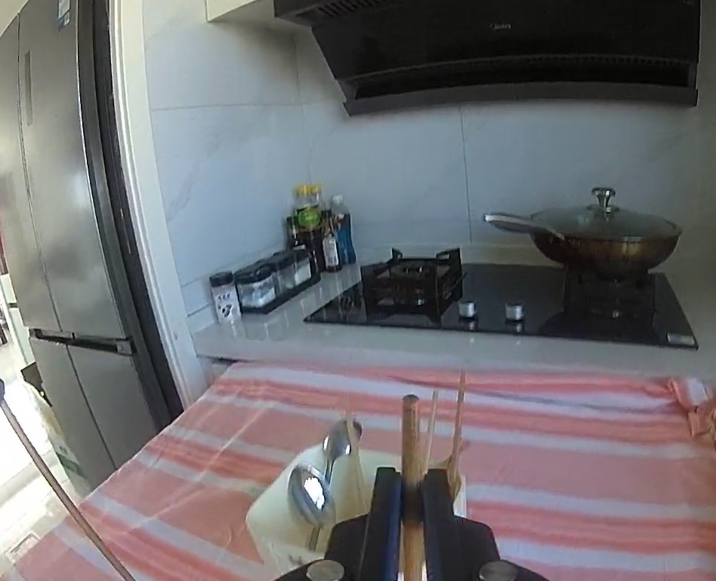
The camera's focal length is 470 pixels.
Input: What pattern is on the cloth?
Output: Pink, red and white stripes
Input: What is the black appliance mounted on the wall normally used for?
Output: It is a range hood, used to draw away smoke and fumes from cooking.
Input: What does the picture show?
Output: A gripper holds a wooden stick over a container of utensils on a cloth-covered surface, in a kitchen with a gas stove, a lidded pan, seasonings and a fridge.
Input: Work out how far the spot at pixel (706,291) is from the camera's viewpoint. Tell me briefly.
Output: The distance from the camera to the spot at pixel (706,291) is 82.9 centimetres.
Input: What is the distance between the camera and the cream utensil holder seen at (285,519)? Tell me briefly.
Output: The range from the camera to the cream utensil holder seen at (285,519) is 36.6 centimetres.
